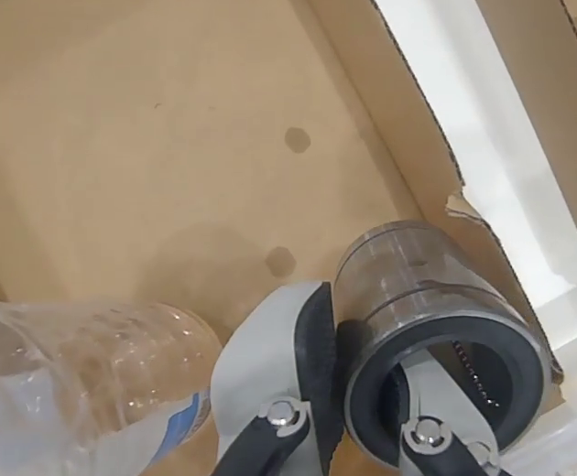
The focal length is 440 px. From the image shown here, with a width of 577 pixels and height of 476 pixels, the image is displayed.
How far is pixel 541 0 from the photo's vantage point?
0.509 ft

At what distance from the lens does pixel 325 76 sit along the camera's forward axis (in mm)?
220

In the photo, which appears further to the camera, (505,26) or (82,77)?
(82,77)

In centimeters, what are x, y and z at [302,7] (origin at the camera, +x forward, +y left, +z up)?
(22.5, -0.7, 10.7)

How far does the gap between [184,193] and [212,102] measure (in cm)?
4.5

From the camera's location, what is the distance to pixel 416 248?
0.134m

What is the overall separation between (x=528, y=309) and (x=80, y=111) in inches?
8.73

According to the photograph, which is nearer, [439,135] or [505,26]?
[439,135]

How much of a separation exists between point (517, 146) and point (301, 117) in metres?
0.103

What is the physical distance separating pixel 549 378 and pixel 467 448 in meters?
0.041

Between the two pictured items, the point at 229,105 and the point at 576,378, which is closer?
the point at 576,378

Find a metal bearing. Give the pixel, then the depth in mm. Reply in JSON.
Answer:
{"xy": [419, 283], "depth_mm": 116}

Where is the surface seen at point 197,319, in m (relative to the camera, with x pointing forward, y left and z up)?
(0.206, 0.042, -0.037)

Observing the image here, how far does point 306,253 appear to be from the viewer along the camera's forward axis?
21.2cm

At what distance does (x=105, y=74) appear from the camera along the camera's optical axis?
9.34 inches

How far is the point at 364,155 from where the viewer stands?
0.213 meters

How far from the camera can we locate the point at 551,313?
0.191 metres

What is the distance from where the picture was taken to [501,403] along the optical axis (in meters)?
0.110
